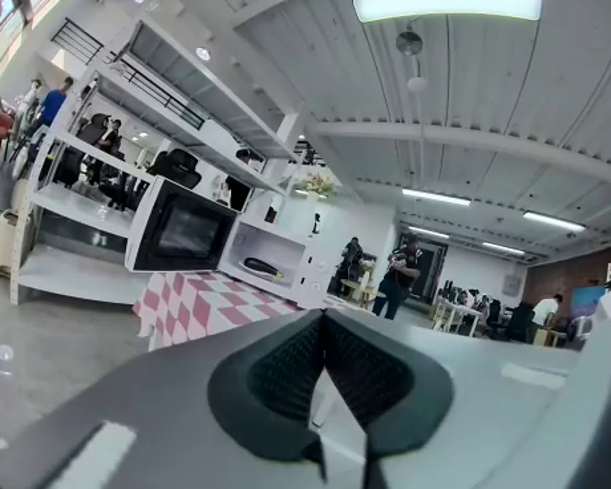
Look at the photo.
> Is the open microwave at column 272, row 255 farther from the camera than point column 399, row 137? Answer yes or no.
No
> please estimate depth for point column 373, row 85
Give it in feet. Number only.
5.6
> what is distance of point column 276, row 172 to the camera
Give it in feet. Number only.
8.0
